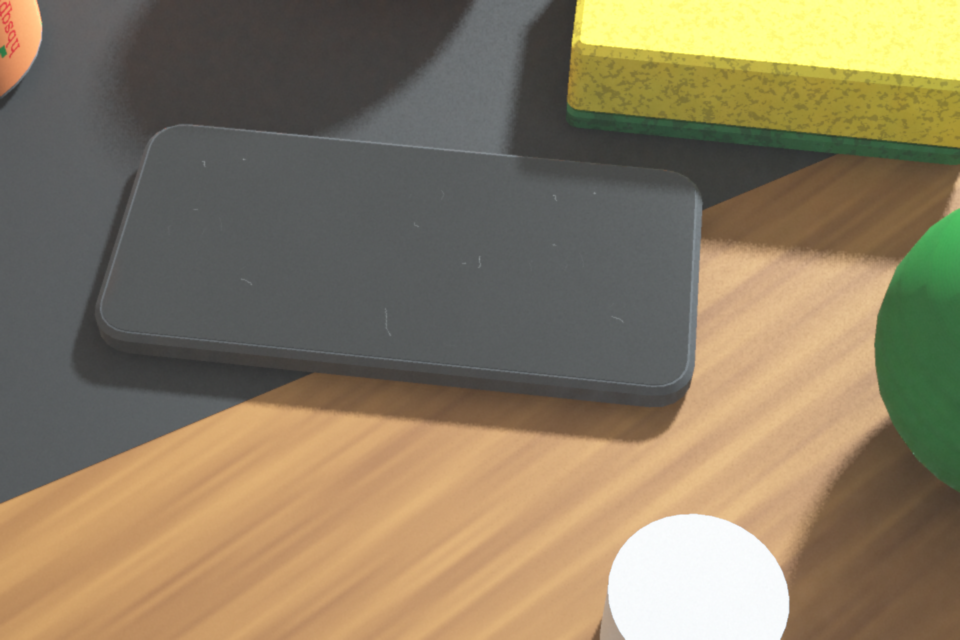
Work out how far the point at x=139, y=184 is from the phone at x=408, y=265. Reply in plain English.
It comes to 7.3 cm.
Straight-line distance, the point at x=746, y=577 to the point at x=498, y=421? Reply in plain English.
Roughly 7.6 cm.
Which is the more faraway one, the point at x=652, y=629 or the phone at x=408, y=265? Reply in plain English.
The phone at x=408, y=265.
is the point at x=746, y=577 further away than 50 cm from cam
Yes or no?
no
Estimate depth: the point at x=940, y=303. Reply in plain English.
33.0 cm or so.
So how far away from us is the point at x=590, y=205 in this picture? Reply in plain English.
Roughly 40.7 cm.
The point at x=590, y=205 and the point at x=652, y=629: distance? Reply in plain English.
Looks like 12.3 cm.
